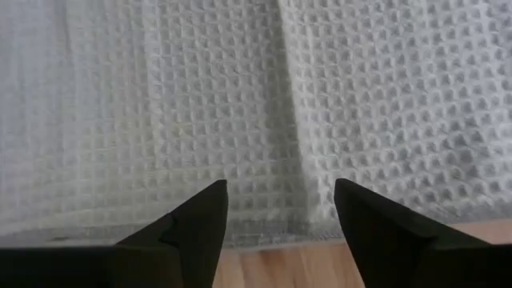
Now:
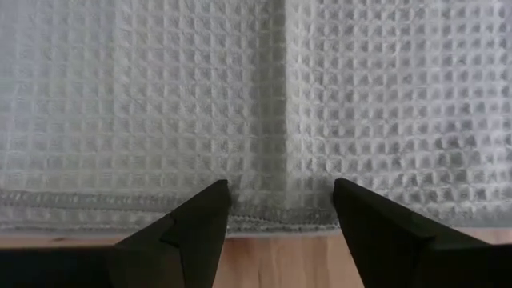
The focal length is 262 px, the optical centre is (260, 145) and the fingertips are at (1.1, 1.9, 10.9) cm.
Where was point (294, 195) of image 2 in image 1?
[316, 209]
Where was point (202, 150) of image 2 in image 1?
[229, 177]
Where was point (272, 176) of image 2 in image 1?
[293, 195]
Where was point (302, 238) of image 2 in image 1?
[329, 245]
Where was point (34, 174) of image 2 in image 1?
[98, 212]
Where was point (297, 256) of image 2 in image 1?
[326, 264]
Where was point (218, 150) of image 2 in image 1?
[243, 176]
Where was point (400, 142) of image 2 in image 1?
[407, 148]
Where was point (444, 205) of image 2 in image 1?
[459, 201]
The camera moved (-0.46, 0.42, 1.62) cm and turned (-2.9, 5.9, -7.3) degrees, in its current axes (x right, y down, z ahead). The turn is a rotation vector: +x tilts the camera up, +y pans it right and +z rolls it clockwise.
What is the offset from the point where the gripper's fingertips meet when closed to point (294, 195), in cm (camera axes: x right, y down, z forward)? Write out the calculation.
Same point in image 1: (316, 209)
Lens distortion: small
Without the rotation = (316, 209) rotated by (2.9, -5.9, 7.3) degrees = (280, 199)
Shift in x = 280 − 294 = -14 px
Pixels from centre = 280 − 260 = 20 px
Depth = (focal length × move right − pixels from centre × move ahead) ÷ shift = (262 × (-0.46) − 20 × 1.62) ÷ (-14) = (-120.52 − 32.4) ÷ (-14) = -152.92 ÷ (-14) = 10.9 cm
Right of the camera = (x − centre x) × depth ÷ focal length = (294 − 260) × 10.9 ÷ 262 = 1.4 cm
Down from the camera = (y − centre y) × depth ÷ focal length = (195 − 145) × 10.9 ÷ 262 = 2.1 cm
Offset = (right, down, depth) − fingertips = (1.4, 2.1, 10.9) − (1.1, 1.9, 10.9) = (0.3, 0.2, 0.0) cm
Would closing now pinch that exact spot? yes
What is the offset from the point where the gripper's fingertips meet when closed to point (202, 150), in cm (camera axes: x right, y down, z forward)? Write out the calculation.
Same point in image 1: (229, 177)
Lens distortion: small
Without the rotation = (229, 177) rotated by (2.9, -5.9, 7.3) degrees = (198, 158)
Shift in y = 158 − 150 = 8 px, too small to triangulate
Depth ≈ 10.9 cm
Right of the camera = (x − centre x) × depth ÷ focal length = (202 − 260) × 10.9 ÷ 262 = -2.4 cm
Down from the camera = (y − centre y) × depth ÷ focal length = (150 − 145) × 10.9 ÷ 262 = 0.2 cm
Offset = (right, down, depth) − fingertips = (-2.4, 0.2, 10.9) − (1.1, 1.9, 10.9) = (-3.5, -1.7, 0.0) cm
Would closing now pinch that exact spot? maybe
